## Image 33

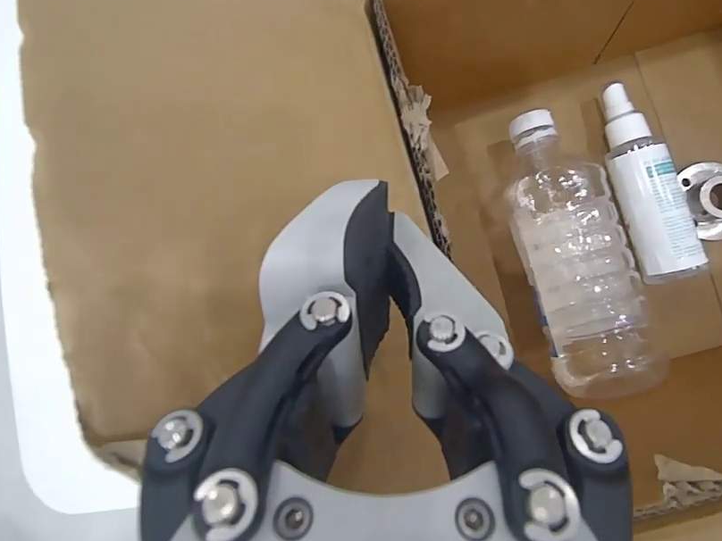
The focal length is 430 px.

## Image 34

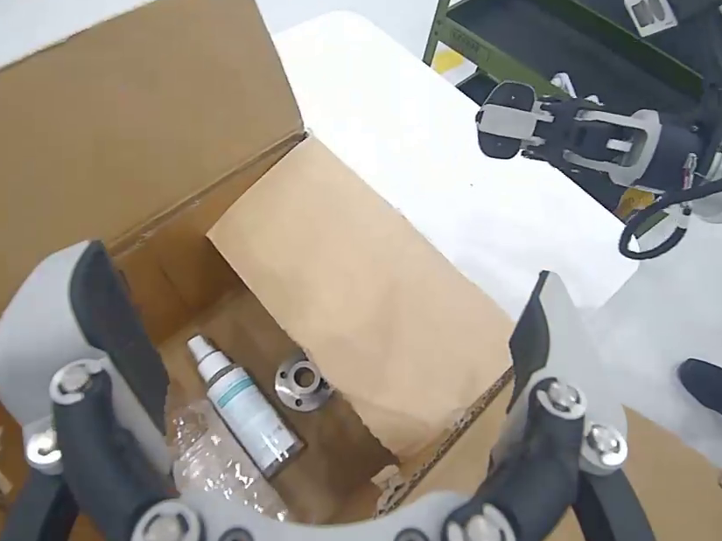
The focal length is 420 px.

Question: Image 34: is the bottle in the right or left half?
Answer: left

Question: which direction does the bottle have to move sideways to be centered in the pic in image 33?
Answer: left

